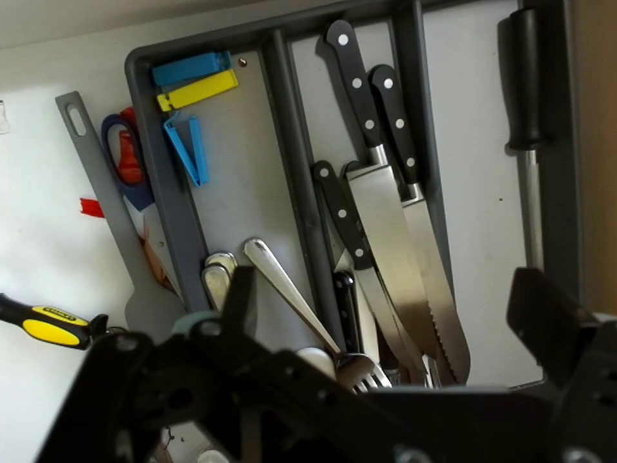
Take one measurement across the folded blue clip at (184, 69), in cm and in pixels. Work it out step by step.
Physical span ≈ 6.1 cm
Opposite edges: (153, 78), (230, 58)
Span in the image = sqrt((230 - 153)^2 + (78 - 58)^2) = 80 px
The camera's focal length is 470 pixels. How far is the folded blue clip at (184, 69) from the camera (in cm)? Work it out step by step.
Depth = focal length * physical span / span in the image = 470 * 6.1 / 80 = 35.8 cm
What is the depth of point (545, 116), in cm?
39.2
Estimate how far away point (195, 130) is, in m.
0.37
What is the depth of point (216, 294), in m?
0.42
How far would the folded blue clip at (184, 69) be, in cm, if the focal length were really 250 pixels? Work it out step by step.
Depth = focal length * physical span / span in the image = 250 * 6.1 / 80 = 19.1 cm
